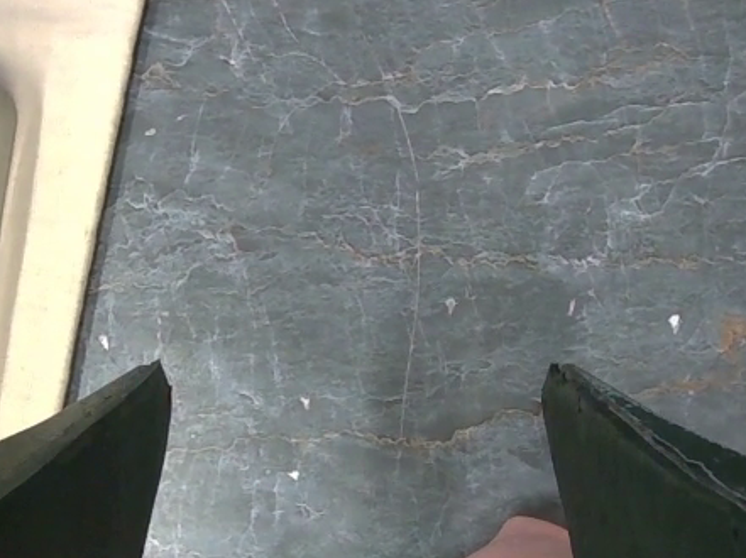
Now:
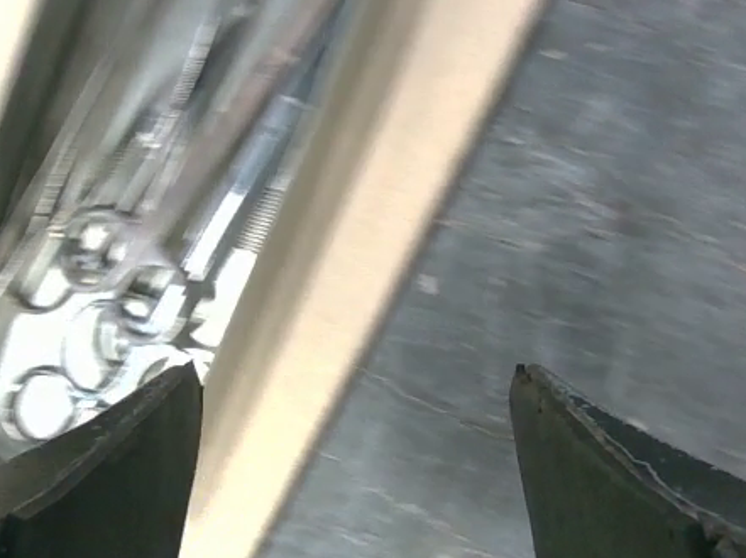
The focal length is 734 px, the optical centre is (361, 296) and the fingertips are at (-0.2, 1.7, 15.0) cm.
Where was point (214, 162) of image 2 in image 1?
out of view
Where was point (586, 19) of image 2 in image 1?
[165, 100]
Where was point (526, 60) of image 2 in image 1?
[128, 142]
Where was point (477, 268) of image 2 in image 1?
[139, 314]
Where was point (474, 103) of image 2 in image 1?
[96, 187]
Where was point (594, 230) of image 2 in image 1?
[222, 255]
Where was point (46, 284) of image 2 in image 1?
out of view
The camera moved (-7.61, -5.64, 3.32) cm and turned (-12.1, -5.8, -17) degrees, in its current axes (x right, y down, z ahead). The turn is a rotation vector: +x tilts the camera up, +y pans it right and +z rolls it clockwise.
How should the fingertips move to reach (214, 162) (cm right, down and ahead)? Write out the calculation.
Match in image 1: out of view, so can't triangulate
Estimated depth ≈ 22.4 cm
Right of the camera = (x - centre x) · depth / focal length = (214 - 361) · 22.4 / 734 = -4.5 cm
Down from the camera = (y - centre y) · depth / focal length = (162 - 296) · 22.4 / 734 = -4.1 cm
Offset = (right, down, depth) - fingertips = (-4.5, -4.1, 22.4) - (-0.2, 1.7, 15.0) = (-4.3, -5.8, 7.4) cm
Between the fingers? no
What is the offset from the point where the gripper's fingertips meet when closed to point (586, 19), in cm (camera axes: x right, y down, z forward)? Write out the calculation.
Match in image 1: (165, 100)
Lens distortion: small
Without the rotation = (165, 100) rotated by (12.1, 5.8, 17) degrees = (322, -114)
Shift in x = 322 - 586 = -264 px
Pixels from centre = 322 - 361 = -39 px
Depth = (focal length · move right - pixels from centre · move ahead) / shift = (734 · (-7.61) - (-39) · 3.32) / (-264) = (-5585.74 - (-129.48)) / (-264) = -5456.26 / (-264) = 20.7 cm
Right of the camera = (x - centre x) · depth / focal length = (586 - 361) · 20.7 / 734 = 6.3 cm
Down from the camera = (y - centre y) · depth / focal length = (19 - 296) · 20.7 / 734 = -7.8 cm
Offset = (right, down, depth) - fingertips = (6.3, -7.8, 20.7) - (-0.2, 1.7, 15.0) = (6.5, -9.5, 5.7) cm
Between the fingers? no
